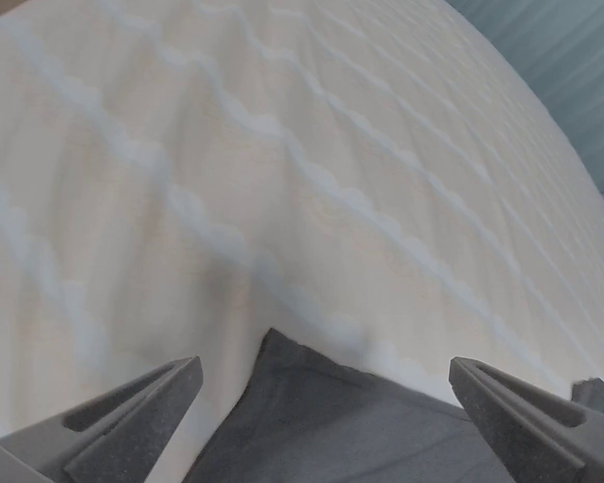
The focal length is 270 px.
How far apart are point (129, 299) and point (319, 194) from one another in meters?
0.12

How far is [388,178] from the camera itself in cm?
19.9

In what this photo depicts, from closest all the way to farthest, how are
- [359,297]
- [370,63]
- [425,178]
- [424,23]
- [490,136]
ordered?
[359,297] → [425,178] → [370,63] → [490,136] → [424,23]

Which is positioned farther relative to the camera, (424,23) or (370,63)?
(424,23)

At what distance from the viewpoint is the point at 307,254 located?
5.99 inches

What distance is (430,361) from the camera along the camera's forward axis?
0.525ft

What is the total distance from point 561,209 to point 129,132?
63.9cm

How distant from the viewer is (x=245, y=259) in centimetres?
13.9

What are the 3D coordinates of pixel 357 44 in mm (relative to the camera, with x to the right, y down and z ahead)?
(60, -225, 260)

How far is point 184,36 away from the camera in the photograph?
17.5cm

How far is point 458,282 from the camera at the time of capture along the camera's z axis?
0.19 meters

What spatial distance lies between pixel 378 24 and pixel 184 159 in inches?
13.85

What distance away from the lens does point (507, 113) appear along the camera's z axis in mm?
403

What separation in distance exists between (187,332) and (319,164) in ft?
0.42

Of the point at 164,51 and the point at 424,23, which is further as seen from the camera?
the point at 424,23

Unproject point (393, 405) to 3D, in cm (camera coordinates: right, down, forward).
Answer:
(5.2, 9.6, 13.8)

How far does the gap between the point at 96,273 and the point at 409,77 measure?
1.146 feet

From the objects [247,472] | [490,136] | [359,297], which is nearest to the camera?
[247,472]

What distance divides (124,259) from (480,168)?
33.6 cm

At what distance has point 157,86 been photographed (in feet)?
0.51

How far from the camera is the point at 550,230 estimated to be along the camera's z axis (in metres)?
0.31

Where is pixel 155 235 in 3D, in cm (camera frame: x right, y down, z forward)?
(-7.4, -0.3, 12.7)

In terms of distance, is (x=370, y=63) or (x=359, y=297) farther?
(x=370, y=63)
